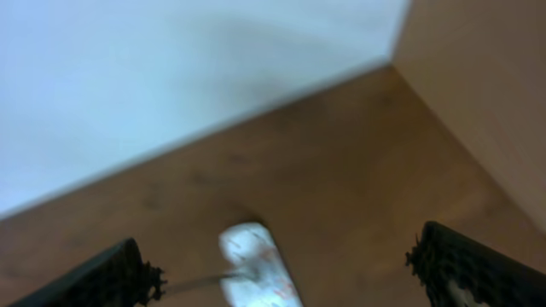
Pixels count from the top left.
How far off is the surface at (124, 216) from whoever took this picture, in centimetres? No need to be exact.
about 48 centimetres
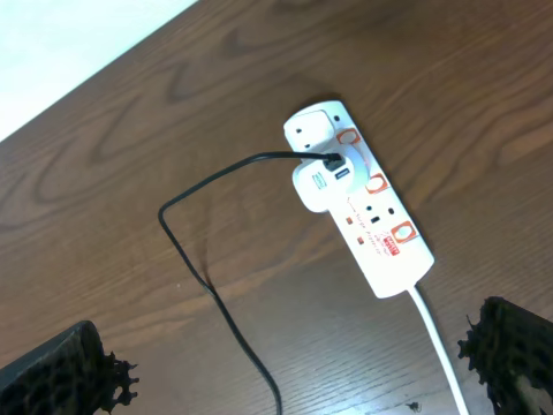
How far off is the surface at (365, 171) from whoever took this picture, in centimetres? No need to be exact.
about 36 centimetres
